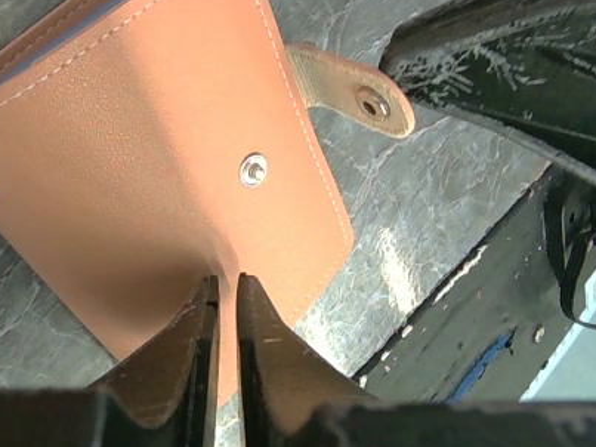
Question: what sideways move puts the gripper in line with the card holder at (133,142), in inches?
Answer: Best guess: 0.8 in left.

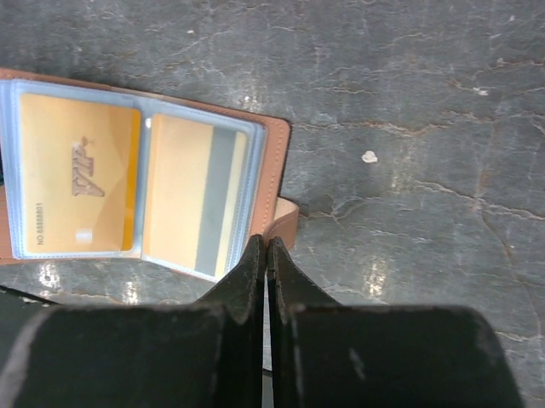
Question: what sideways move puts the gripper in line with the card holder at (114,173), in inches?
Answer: Best guess: 3.3 in left.

